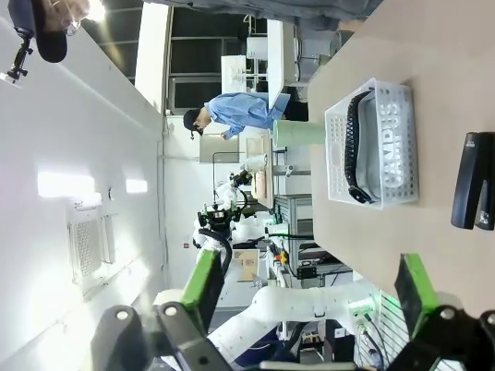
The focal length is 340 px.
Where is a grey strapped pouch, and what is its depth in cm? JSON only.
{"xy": [368, 149], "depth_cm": 54.3}
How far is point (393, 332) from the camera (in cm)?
85.5
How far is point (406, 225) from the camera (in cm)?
61.2
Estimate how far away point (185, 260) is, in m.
5.272
